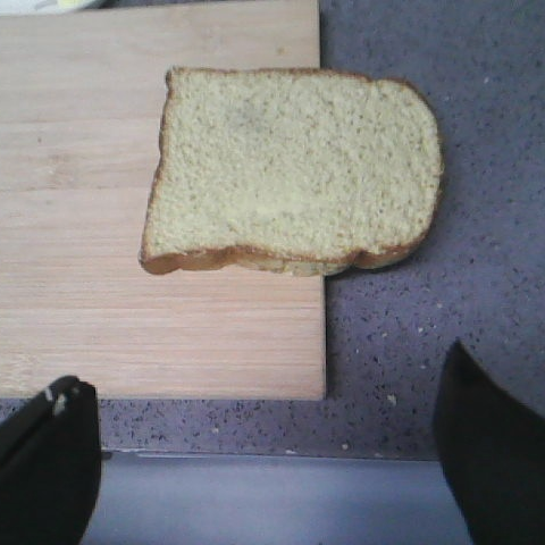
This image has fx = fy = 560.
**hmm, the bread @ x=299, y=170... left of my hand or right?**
Right.

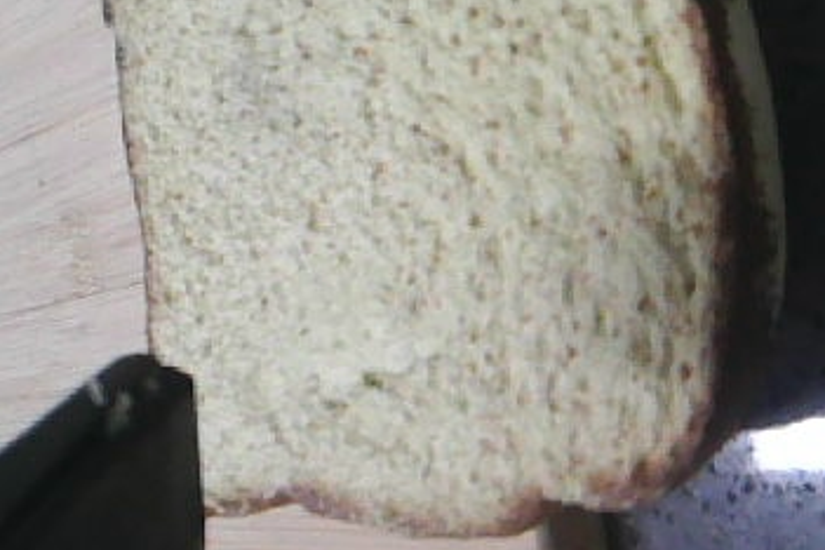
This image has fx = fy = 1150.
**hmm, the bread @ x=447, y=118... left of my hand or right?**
Left.

